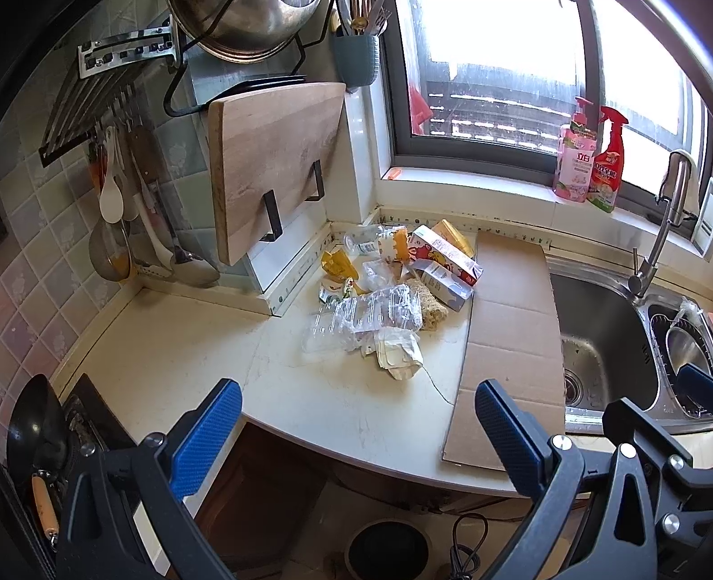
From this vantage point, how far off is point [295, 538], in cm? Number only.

62.0

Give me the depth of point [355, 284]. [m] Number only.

0.445

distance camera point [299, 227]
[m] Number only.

0.523

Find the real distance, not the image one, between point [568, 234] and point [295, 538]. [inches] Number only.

46.2

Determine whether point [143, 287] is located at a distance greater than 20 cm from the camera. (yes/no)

Yes.

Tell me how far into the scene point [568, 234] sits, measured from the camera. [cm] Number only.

49.6

